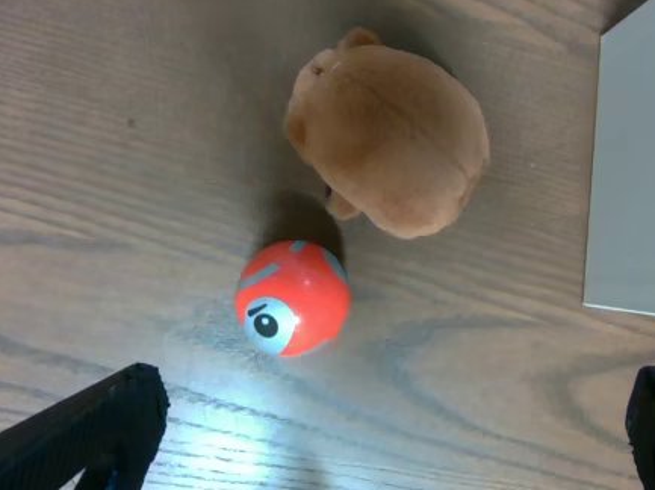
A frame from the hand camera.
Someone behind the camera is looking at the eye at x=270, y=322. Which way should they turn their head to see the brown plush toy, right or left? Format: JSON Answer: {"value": "right"}
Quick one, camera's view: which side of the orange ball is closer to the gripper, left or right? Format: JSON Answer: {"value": "right"}
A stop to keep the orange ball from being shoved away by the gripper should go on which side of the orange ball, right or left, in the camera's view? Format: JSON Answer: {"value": "left"}
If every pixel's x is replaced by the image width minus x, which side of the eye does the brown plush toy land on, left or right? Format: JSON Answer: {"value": "left"}
